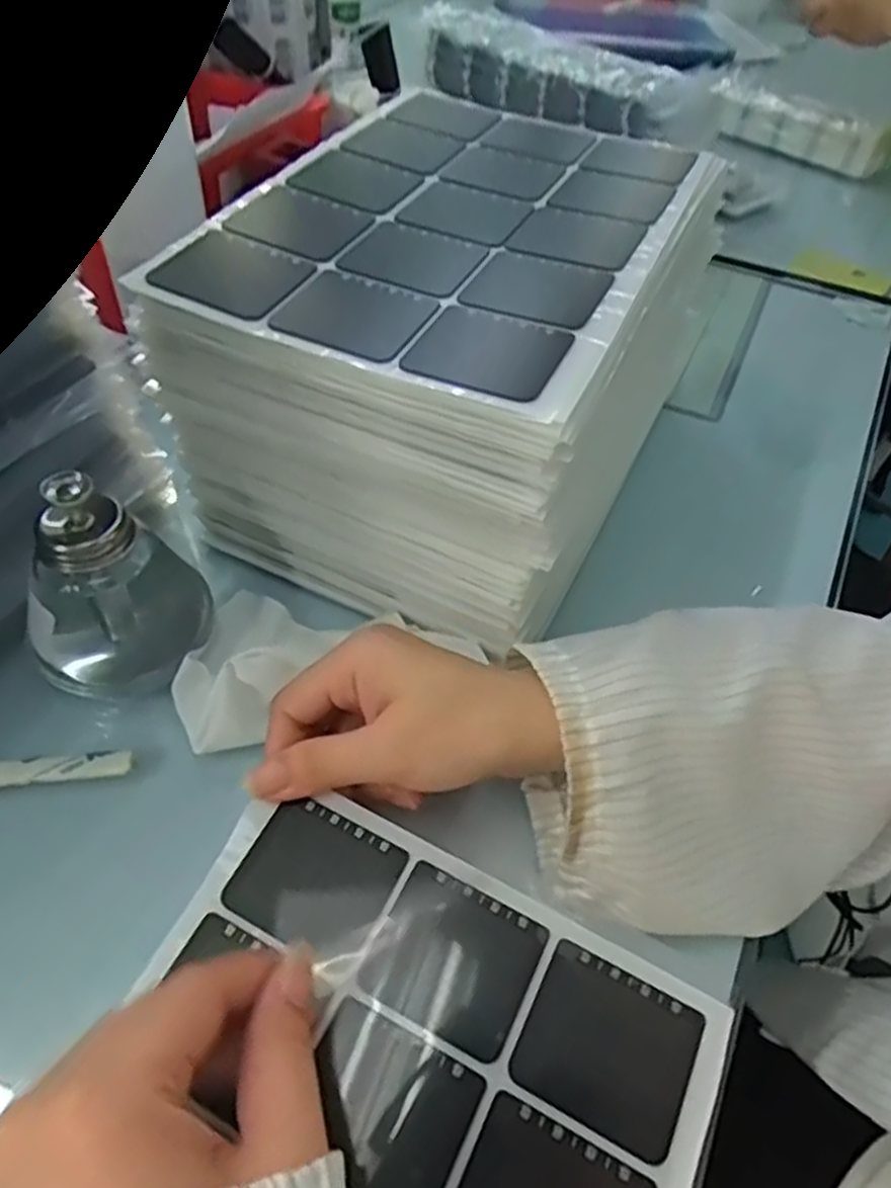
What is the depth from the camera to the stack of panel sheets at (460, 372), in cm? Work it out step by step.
Edges: (124, 301), (714, 301)
Real span across the view ≈ 32.5 cm
Apparent span = 714 − 124 = 590 px
Focal length ≈ 780 px
Depth = focal length × real span / apparent span = 780 × 32.5 / 590 = 43.0 cm
